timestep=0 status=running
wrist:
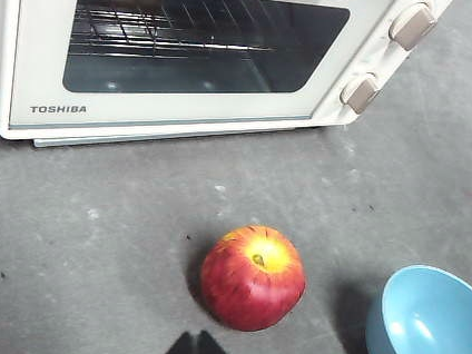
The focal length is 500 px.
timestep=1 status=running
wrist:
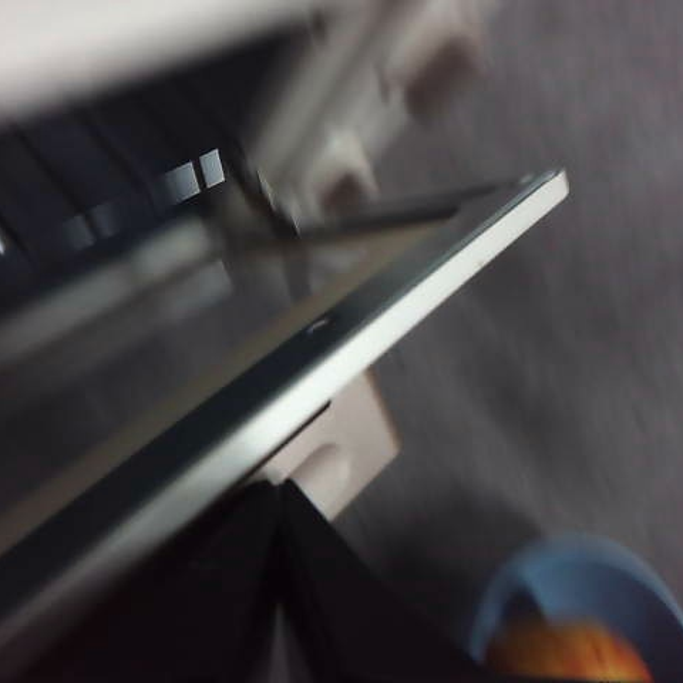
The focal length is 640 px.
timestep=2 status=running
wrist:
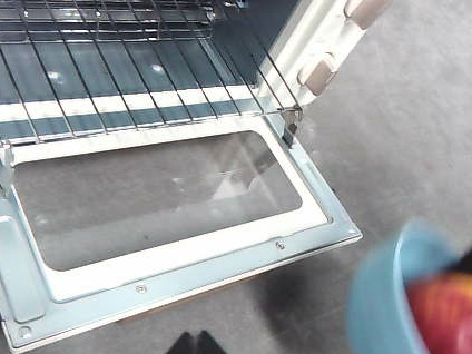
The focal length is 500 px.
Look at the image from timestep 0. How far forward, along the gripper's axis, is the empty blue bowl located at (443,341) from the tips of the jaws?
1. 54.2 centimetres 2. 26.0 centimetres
2

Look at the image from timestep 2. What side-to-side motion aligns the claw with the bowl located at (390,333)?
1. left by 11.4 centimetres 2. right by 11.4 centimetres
2

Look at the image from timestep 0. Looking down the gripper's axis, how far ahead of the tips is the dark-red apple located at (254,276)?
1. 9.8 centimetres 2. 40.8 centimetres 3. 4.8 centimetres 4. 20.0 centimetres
4

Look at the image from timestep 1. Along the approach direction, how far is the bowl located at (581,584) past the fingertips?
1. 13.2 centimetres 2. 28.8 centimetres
1

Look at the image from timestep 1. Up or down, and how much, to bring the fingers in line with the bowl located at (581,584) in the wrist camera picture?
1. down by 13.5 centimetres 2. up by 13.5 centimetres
1

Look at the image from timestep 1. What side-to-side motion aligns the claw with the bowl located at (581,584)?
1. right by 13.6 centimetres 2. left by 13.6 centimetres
1

